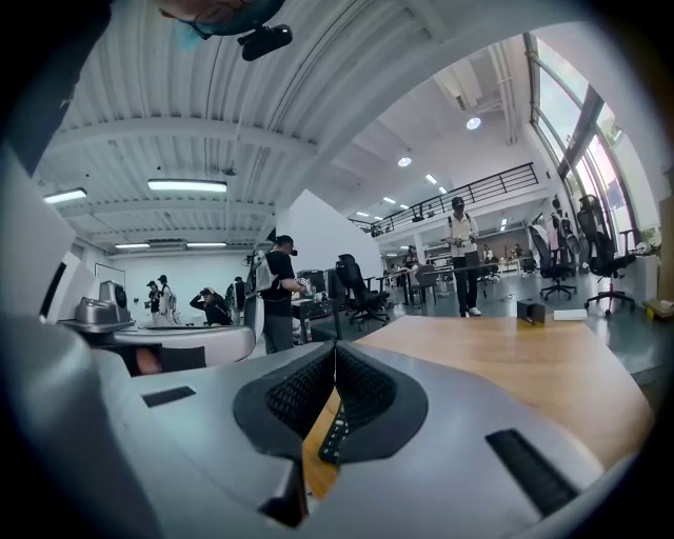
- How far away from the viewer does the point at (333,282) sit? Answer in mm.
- The depth is 3928 millimeters.
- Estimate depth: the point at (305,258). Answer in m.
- I'd say 3.593 meters.
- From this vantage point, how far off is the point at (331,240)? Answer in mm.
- Its depth is about 4272 millimeters.
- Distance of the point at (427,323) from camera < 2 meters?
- yes
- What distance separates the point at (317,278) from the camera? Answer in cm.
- It's 347.8 centimeters away.
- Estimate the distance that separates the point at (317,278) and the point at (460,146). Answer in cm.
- Looks like 655.1 centimeters.
